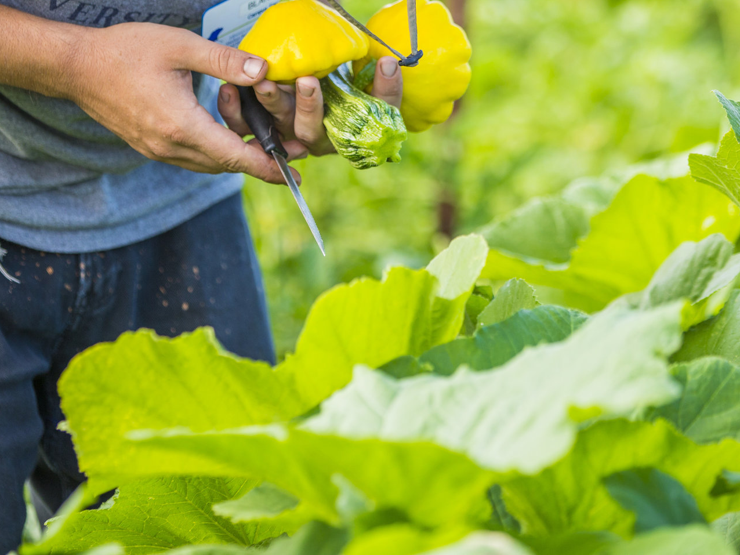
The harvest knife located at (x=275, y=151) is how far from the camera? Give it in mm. around 1424 millimetres
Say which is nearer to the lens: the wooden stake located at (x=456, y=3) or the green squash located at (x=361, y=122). the green squash
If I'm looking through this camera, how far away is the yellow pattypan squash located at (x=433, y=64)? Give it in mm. around 1464 millimetres
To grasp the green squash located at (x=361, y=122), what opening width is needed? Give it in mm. around 50 millimetres
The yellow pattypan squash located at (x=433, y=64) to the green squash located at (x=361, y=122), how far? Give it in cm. around 9.5 centimetres
